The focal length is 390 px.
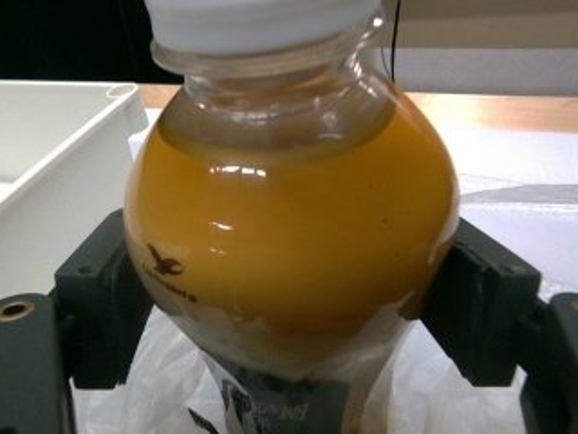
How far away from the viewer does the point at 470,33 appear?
128.7 cm

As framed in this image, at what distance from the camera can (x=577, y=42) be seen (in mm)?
1241

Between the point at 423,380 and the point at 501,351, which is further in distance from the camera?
the point at 423,380

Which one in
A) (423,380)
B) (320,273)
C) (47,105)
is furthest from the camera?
(47,105)

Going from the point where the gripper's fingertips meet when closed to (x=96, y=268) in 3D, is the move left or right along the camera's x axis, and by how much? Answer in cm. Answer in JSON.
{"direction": "left", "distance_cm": 3.5}

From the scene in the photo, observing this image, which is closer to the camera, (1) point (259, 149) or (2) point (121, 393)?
(1) point (259, 149)

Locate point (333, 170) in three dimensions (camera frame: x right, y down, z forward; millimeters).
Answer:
(7, -7, 64)

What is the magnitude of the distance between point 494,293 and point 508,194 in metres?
0.196

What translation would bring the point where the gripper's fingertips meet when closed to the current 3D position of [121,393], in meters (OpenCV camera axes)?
(-0.073, 0.071, 0.053)

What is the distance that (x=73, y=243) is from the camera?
7.65 inches

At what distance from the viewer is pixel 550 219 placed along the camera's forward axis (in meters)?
0.225

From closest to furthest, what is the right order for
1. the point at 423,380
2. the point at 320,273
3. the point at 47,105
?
the point at 320,273, the point at 423,380, the point at 47,105

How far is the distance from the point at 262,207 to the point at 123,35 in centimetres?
145.0

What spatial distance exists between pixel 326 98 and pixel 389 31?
1.429 meters

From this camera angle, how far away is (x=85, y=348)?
0.234 ft

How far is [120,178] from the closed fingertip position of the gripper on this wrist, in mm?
151

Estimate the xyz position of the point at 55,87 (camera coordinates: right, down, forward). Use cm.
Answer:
(-14.9, -8.2, 23.7)

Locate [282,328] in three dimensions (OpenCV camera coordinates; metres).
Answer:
(-0.001, 0.018, 0.064)

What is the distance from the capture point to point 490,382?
3.11 inches

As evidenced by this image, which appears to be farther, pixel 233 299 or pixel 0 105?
pixel 0 105

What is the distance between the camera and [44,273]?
0.587 feet

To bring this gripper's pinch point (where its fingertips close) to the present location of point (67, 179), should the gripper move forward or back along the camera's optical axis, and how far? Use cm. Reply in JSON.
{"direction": "forward", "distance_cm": 6.9}

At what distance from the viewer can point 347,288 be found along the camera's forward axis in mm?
63

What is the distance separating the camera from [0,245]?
0.496 feet

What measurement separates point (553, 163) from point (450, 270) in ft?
0.751

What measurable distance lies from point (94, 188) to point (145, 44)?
1.320 metres

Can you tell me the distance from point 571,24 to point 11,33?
172.8 cm
